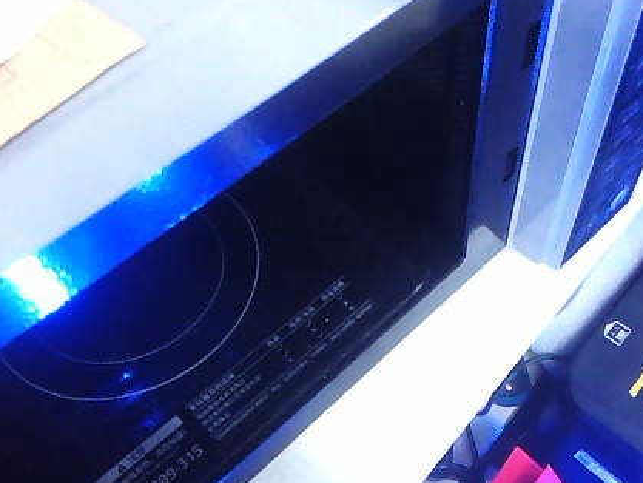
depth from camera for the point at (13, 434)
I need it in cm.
37.9cm or so.

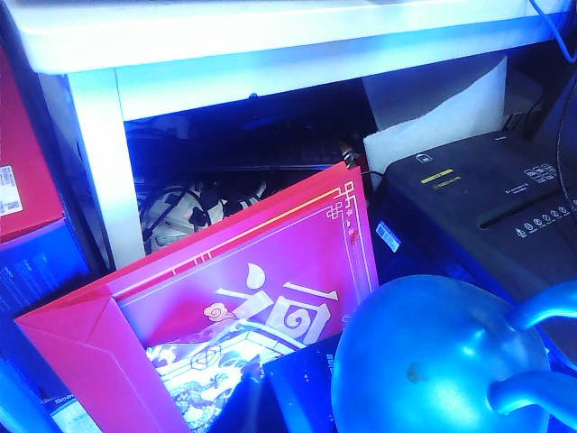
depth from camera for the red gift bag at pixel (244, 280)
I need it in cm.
49.5cm or so.

